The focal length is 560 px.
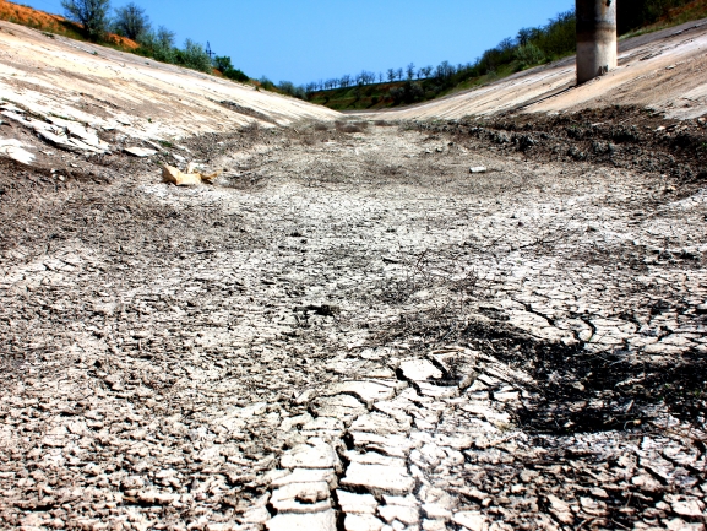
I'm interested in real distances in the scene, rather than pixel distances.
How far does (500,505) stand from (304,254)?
117 inches

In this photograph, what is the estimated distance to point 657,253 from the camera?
160 inches

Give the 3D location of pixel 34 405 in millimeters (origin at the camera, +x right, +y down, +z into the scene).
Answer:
(-1443, 632, 2496)

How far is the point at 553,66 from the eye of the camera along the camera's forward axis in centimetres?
2101

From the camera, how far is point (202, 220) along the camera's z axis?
5413 millimetres

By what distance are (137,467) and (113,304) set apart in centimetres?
171

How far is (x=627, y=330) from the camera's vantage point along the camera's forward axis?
9.76 ft

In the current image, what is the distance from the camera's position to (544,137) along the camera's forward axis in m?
9.22

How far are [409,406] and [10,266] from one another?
128 inches

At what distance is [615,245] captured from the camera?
14.1ft

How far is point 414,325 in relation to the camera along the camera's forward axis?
127 inches

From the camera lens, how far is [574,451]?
2103 mm

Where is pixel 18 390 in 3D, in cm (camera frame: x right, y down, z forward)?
(-158, 59, 260)

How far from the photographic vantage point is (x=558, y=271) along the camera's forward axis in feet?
12.7

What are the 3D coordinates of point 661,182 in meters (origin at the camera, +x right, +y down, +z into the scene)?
(3.26, -0.89, 6.07)

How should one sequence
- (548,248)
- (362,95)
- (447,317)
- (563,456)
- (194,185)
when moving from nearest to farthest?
(563,456) → (447,317) → (548,248) → (194,185) → (362,95)

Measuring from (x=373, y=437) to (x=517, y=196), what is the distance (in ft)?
14.8

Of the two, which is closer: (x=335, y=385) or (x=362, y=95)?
(x=335, y=385)

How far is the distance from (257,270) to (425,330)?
62.6 inches

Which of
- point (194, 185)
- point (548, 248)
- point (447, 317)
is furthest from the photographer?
point (194, 185)

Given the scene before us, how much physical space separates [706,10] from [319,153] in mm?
19577

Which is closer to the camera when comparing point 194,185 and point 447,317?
point 447,317
